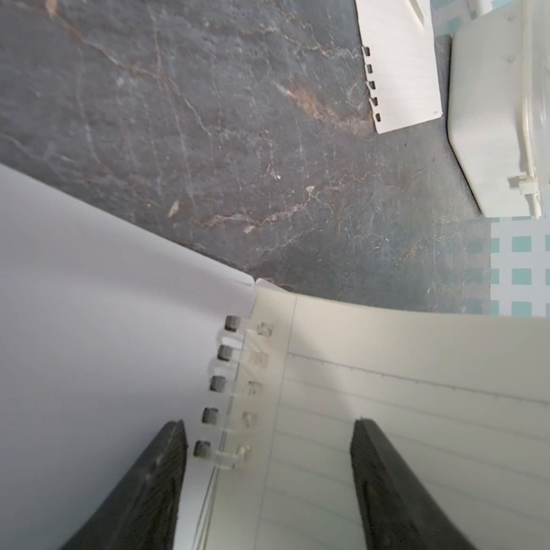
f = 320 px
Q1. side-to-side offset of the large lined page at (545, 422) from fingertips
Roughly is fine. Tell me briefly.
A1. From here, 69 millimetres right.

Q2. Robot, how far up or down in your own frame do you need to shift to line up with the large lined page at (545, 422)? Roughly is fine. Answer in a sentence.
A2. You need 20 millimetres up.

Q3. Compute the depth of the large lined page at (545, 422) in camera coordinates. Roughly is fine. Tell me briefly.
A3. 78 millimetres.

